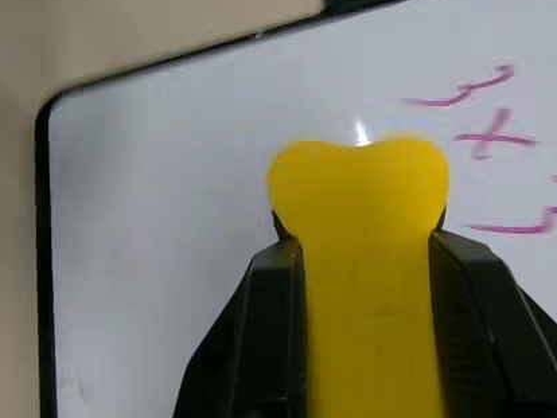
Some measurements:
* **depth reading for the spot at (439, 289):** 8.5 cm.
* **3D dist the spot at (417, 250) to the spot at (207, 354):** 4.5 cm.
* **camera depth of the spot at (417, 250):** 9.5 cm.
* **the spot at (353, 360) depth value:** 8.6 cm.
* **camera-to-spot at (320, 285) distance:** 9.3 cm.
